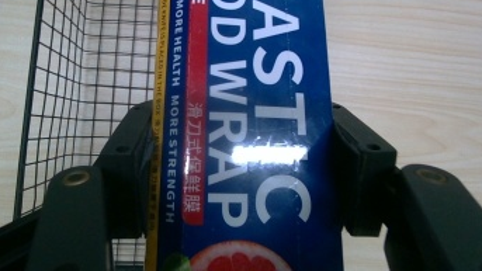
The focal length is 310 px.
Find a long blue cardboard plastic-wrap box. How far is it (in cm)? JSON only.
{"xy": [243, 207], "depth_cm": 8.0}
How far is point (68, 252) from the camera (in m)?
0.05
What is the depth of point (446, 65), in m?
0.26
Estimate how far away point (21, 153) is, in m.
0.16
